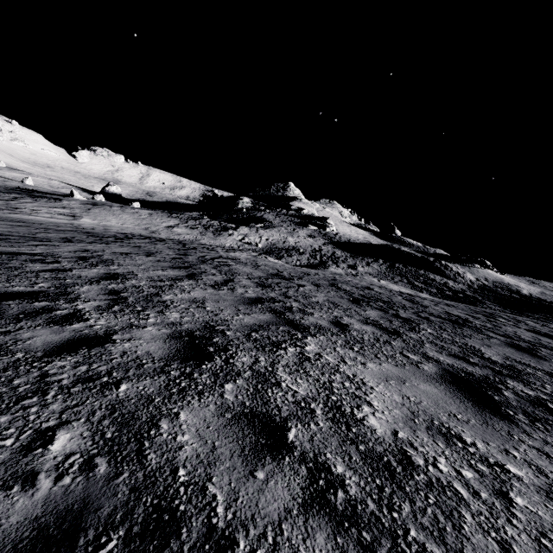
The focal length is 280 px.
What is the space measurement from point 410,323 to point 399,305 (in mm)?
3227

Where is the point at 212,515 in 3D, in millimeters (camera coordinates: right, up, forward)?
(-245, -921, 1066)

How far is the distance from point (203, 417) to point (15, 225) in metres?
15.7

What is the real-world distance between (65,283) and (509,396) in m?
6.60

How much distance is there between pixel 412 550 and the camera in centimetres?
107

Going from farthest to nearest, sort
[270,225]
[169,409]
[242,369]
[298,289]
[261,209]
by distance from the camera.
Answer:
[261,209] → [270,225] → [298,289] → [242,369] → [169,409]

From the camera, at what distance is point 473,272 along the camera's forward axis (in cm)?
3403

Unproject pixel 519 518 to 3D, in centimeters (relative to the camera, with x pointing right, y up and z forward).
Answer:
(120, -119, 136)

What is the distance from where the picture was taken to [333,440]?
168 cm

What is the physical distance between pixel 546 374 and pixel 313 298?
16.1ft

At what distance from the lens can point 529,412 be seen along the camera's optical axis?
2.84 m

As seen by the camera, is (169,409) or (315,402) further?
(315,402)

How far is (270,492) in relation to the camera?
1.21 m

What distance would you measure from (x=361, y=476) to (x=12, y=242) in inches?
419

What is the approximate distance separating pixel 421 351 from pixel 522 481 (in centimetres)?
293

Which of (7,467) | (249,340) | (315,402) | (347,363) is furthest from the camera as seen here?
(249,340)

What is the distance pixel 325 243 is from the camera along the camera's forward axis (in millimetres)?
41094

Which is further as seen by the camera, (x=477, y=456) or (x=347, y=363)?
(x=347, y=363)

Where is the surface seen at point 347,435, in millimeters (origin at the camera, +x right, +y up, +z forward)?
(454, -1015, 1760)

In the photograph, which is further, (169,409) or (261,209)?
(261,209)

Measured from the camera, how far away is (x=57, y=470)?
3.85 feet

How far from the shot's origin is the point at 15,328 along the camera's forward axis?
9.02 ft

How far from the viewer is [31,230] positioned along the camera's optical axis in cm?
1177
